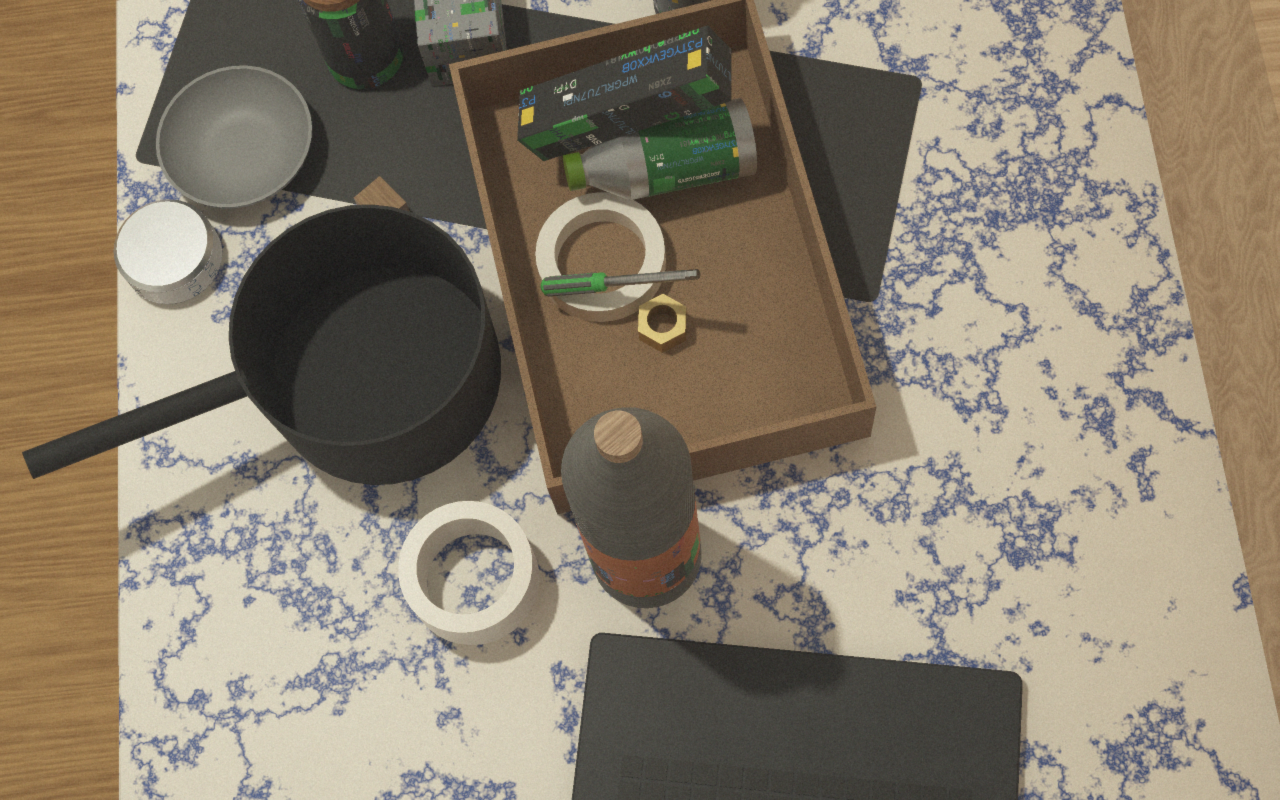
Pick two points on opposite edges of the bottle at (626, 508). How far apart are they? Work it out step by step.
Physical size ≈ 8.6 cm
Opposite edges: (573, 515), (695, 500)
Size in pixels = √((695 − 573)² + (515 − 500)²) = 123 px
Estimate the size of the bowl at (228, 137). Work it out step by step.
Physical size ≈ 13.2 cm
Opposite edges: (156, 137), (310, 137)
Size in pixels = 310 − 156 = 154 px
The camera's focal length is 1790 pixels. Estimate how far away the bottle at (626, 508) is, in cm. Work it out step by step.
Depth = focal length × physical size / size in pixels = 1790 × 8.6 / 123 = 125.2 cm
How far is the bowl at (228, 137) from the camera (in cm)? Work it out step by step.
Depth = focal length × physical size / size in pixels = 1790 × 13.2 / 154 = 153.4 cm
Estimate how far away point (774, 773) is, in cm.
135.0
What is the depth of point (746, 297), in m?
1.49
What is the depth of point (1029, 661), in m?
1.38
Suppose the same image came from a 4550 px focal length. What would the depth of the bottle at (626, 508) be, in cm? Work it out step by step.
Depth = focal length × physical size / size in pixels = 4550 × 8.6 / 123 = 318.1 cm
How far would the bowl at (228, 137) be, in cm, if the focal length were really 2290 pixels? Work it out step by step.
Depth = focal length × physical size / size in pixels = 2290 × 13.2 / 154 = 196.3 cm
